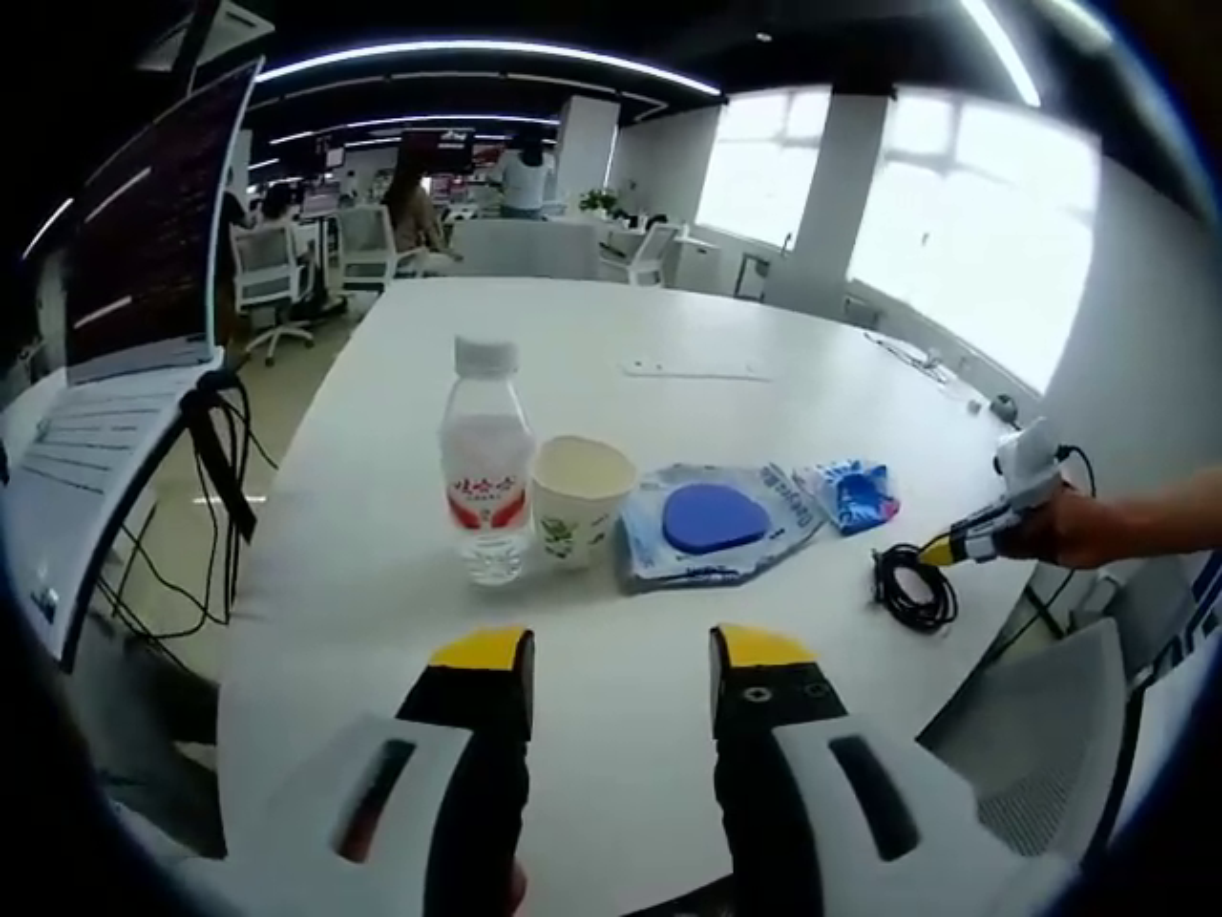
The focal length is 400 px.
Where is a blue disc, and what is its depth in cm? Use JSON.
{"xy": [707, 516], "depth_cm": 35.2}
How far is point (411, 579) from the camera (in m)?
0.255
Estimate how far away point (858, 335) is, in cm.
136.1
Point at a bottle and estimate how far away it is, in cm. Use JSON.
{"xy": [485, 434], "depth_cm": 19.9}
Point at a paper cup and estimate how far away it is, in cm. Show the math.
Pixel: (583, 482)
Edges: (545, 553), (599, 441)
Size in the image = √((599 - 545)² + (553 - 441)²) = 124 px
Real size ≈ 9.1 cm
Distance = focal length · real size / size in the image = 400 · 9.1 / 124 = 29.4 cm
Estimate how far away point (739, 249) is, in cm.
350.4
